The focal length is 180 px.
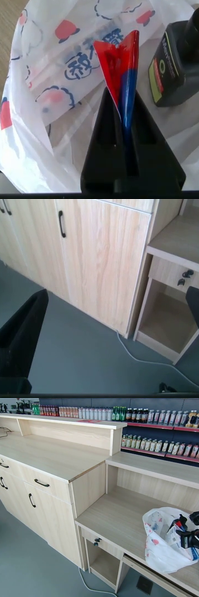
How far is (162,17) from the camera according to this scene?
0.254m

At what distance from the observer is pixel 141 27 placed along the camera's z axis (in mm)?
240

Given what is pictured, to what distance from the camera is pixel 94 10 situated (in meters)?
0.231

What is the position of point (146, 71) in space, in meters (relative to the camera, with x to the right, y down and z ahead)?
(0.064, -0.039, 0.248)

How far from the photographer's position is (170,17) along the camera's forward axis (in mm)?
250

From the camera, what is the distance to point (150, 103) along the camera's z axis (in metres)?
0.241

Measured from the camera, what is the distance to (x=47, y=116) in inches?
8.70

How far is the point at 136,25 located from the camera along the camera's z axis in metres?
0.242

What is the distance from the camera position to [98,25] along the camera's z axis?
0.236 meters

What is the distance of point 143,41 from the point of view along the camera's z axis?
0.242m
